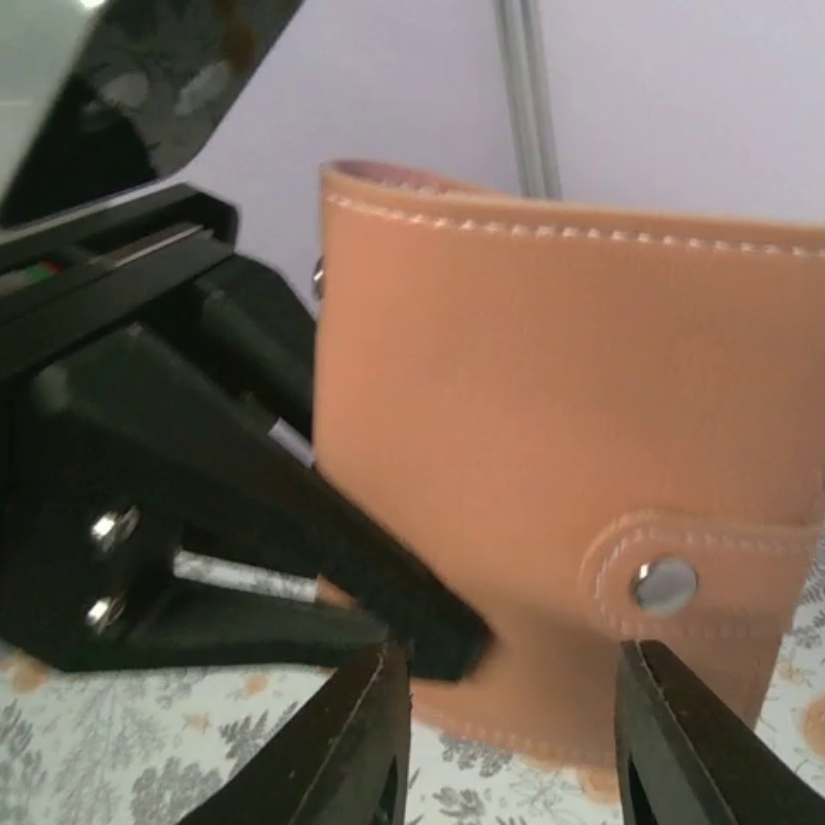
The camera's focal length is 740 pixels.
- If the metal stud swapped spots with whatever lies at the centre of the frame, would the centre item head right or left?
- Right
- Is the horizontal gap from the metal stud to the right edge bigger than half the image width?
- No
